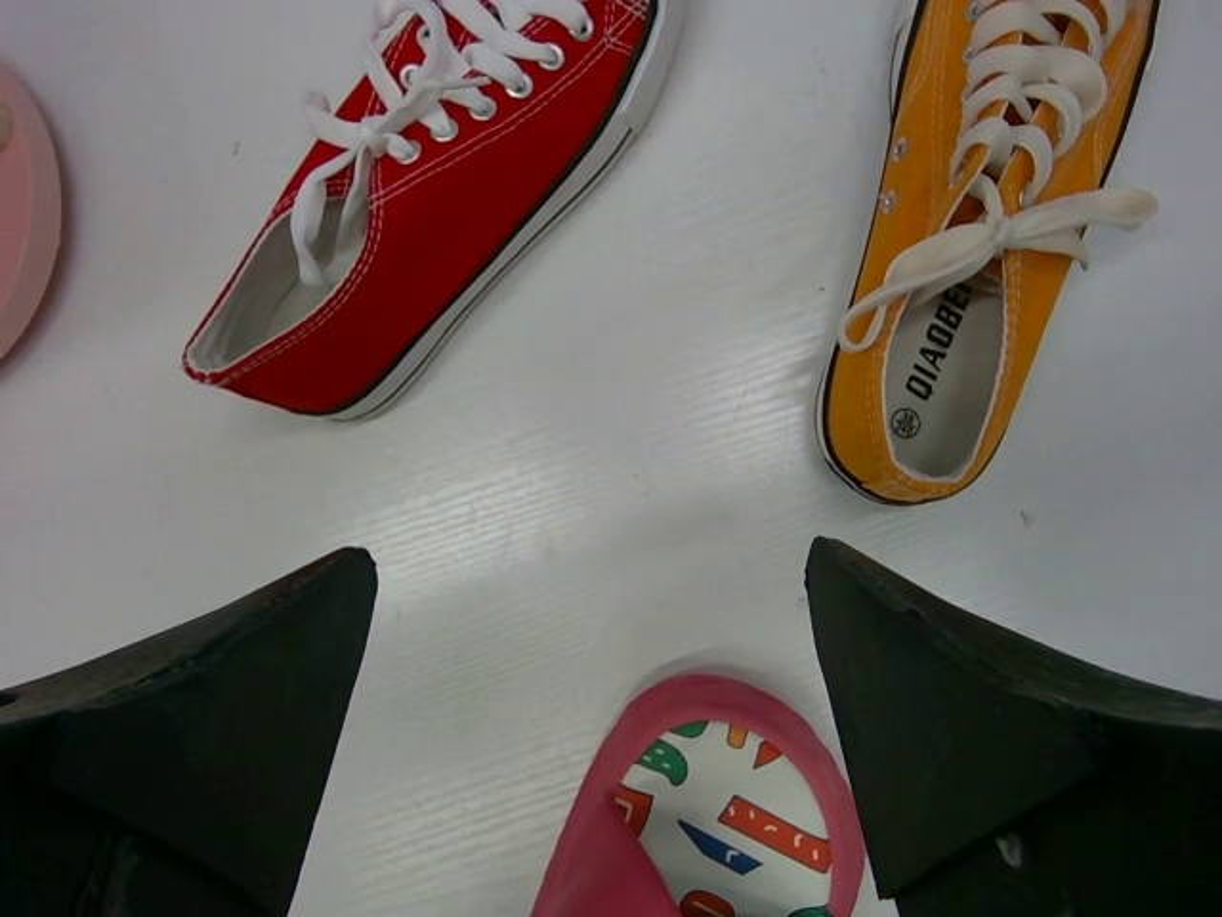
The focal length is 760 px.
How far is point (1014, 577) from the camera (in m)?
0.29
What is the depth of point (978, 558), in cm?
29.0
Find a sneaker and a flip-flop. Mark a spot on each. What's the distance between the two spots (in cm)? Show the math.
Sneaker: pixel (493, 109), depth ≈ 26.3 cm
Flip-flop: pixel (715, 810), depth ≈ 26.7 cm
Offset in the image plane ≈ 25.9 cm
Depth offset = 26.7 − 26.3 = 0.4 cm
Distance = √(offset in the image plane² + depth offset²) = √(25.9² + 0.4²) = 25.9 cm
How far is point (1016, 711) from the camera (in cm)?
7.2
